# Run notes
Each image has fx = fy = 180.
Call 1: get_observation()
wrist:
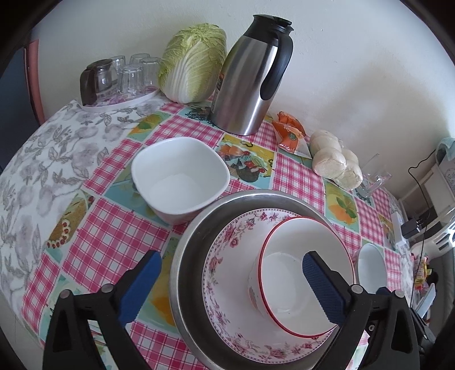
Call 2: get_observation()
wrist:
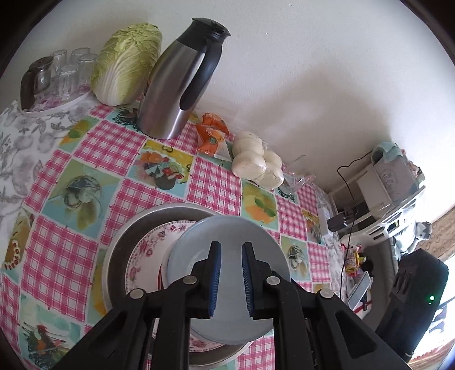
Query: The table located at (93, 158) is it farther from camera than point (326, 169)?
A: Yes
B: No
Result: B
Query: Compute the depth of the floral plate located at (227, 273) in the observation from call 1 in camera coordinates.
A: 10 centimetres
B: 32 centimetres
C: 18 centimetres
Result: C
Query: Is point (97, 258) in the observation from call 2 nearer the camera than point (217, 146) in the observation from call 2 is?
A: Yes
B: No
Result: A
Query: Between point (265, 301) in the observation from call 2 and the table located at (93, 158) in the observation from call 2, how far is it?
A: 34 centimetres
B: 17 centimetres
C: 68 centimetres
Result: A
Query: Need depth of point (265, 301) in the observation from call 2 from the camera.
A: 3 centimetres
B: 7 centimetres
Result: B
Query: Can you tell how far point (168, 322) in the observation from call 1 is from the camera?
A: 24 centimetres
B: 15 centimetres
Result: B
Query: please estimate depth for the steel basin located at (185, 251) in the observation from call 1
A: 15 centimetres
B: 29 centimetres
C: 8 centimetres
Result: A
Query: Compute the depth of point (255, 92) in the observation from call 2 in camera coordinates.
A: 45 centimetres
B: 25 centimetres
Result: A
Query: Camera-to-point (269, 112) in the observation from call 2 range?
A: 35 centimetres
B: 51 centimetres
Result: B
